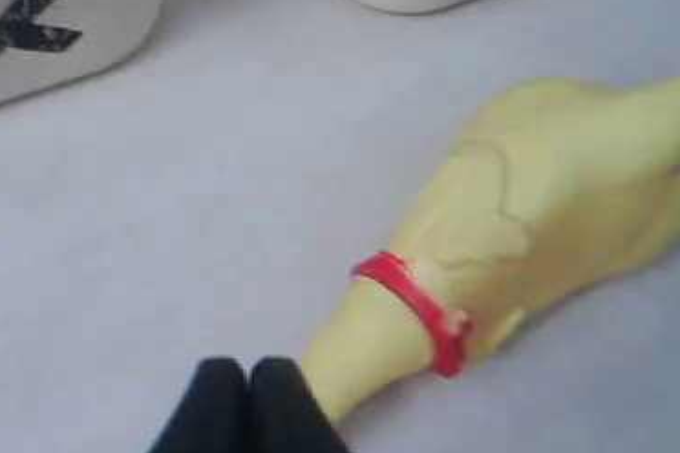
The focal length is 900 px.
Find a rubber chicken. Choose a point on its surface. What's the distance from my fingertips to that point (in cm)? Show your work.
Where the fingertips would meet: at (252, 421), depth ≈ 12.0 cm
Rubber chicken: at (569, 185), depth ≈ 30.2 cm
Ahead = object depth - fingertip depth = 30.2 - 12.0 = 18.2 cm
Right of the fingertips ≈ 10.9 cm
Down from the fingertips ≈ -3.1 cm
Total distance = √(ahead² + right² + down²) = √(18.2² + 10.9² + (-3.1)²) = 21.4 cm
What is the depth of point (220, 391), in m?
0.104
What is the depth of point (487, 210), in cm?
29.7
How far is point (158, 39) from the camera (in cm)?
41.9
